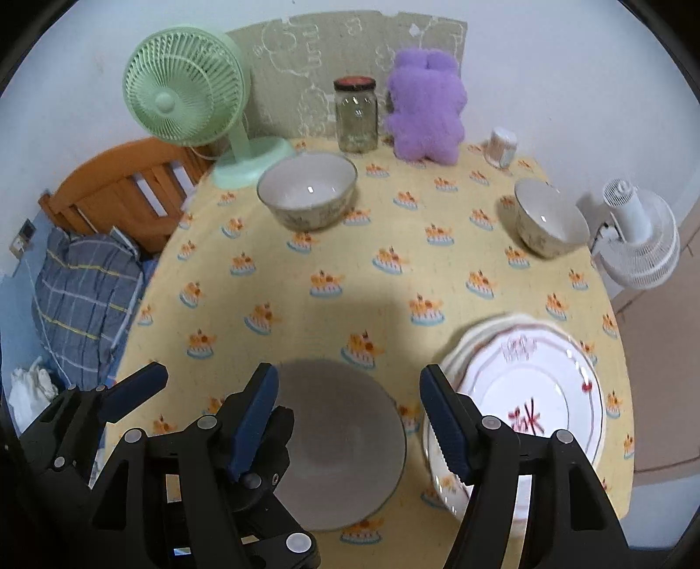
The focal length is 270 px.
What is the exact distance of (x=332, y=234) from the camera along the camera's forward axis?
13.68 inches

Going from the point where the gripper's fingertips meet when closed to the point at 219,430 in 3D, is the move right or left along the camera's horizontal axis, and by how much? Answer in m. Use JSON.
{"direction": "left", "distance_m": 0.041}

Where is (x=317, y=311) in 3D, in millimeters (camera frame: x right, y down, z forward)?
(-33, 13, 292)

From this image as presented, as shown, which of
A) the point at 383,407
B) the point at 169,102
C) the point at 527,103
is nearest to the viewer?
the point at 383,407

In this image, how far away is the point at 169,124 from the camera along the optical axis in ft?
0.854

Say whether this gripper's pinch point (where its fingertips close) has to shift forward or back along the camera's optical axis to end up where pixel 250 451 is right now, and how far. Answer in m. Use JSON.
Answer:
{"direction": "back", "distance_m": 0.053}

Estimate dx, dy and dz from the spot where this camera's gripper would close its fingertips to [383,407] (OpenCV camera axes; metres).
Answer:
(0.023, 0.037, 0.043)

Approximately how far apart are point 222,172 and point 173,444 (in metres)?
0.499

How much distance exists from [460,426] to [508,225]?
1.220 ft

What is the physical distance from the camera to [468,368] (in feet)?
0.648

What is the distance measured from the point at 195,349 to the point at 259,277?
0.387 feet

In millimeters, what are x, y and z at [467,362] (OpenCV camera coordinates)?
(99, 51, 204)

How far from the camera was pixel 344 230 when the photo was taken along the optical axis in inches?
13.74

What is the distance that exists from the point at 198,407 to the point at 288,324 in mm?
140

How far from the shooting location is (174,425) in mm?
231

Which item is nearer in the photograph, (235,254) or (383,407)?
(383,407)

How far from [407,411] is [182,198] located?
2.504ft

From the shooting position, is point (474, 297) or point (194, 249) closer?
point (474, 297)

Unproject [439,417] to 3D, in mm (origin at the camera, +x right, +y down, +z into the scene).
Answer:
(34, 43, 88)

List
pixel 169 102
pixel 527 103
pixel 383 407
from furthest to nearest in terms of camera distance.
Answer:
1. pixel 527 103
2. pixel 169 102
3. pixel 383 407

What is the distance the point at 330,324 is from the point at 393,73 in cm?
43.3

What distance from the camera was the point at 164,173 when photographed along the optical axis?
0.532 metres

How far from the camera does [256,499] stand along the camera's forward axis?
6.3 centimetres

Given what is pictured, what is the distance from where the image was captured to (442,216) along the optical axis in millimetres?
355

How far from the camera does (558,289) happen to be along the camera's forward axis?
28.6cm

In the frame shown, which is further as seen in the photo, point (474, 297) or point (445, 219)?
point (445, 219)

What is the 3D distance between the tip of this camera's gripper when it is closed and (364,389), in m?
0.058
